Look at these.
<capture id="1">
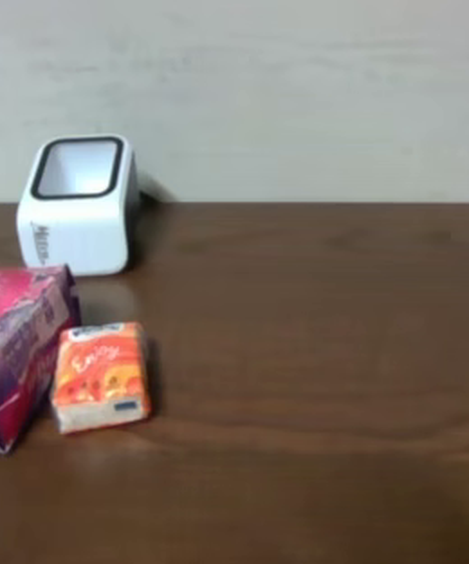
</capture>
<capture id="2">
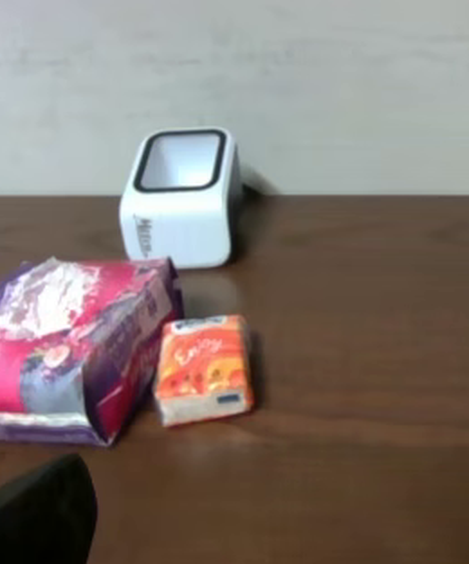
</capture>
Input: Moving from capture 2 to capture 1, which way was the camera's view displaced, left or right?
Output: right
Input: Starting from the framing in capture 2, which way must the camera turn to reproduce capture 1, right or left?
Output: right
